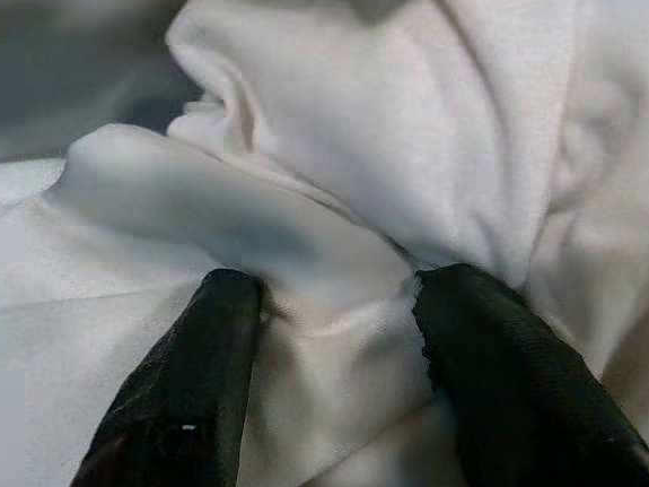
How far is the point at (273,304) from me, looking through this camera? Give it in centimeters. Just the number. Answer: 9.6
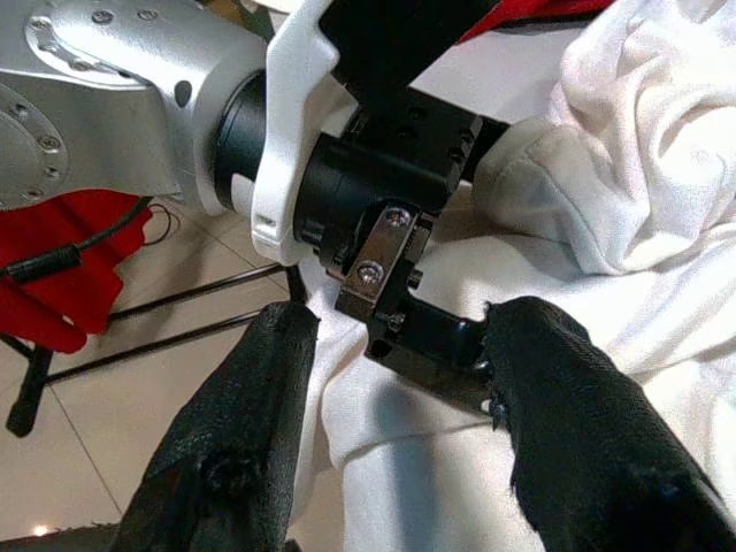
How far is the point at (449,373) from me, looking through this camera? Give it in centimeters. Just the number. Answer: 11.8
